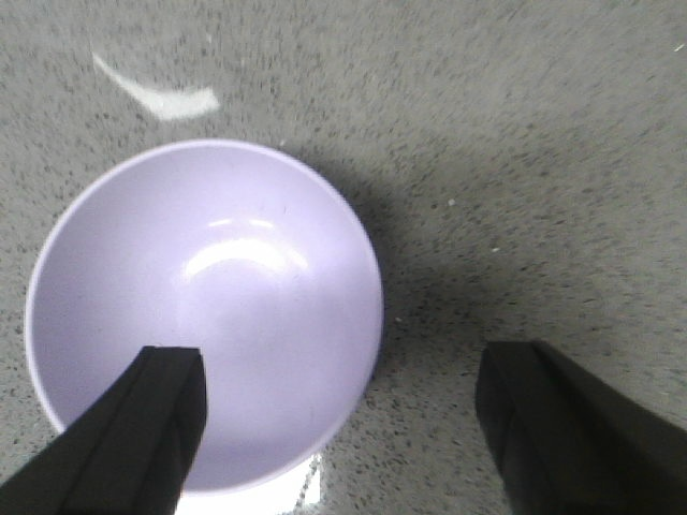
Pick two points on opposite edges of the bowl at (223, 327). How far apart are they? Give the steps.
True size: about 13.5 cm
Edges: (57, 224), (353, 409)
Size in pixels = sqrt((353 - 57)^2 + (409 - 224)^2) = 349 px
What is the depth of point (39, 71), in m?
0.289
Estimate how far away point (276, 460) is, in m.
0.197
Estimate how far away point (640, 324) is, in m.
0.254
